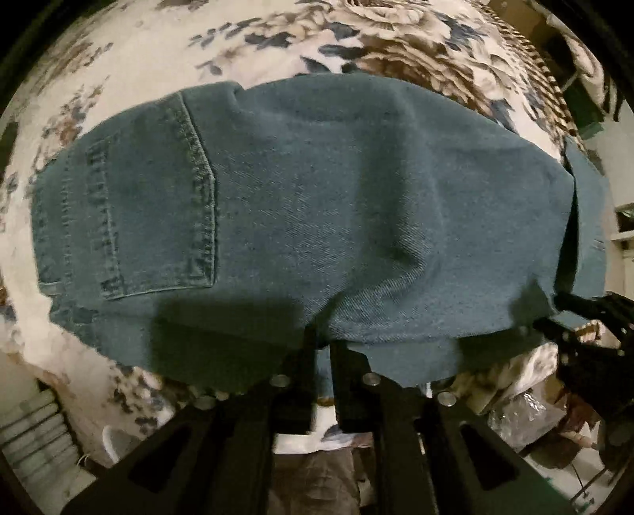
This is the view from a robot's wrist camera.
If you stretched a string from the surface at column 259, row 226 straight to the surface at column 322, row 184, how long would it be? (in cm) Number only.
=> 3.9
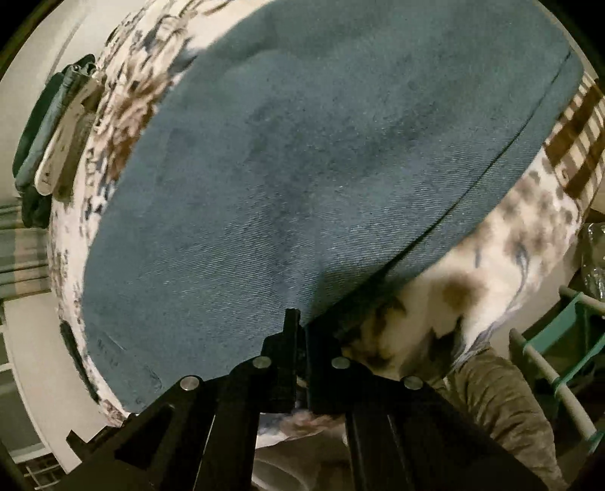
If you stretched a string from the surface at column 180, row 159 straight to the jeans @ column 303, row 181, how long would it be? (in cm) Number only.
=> 8.9
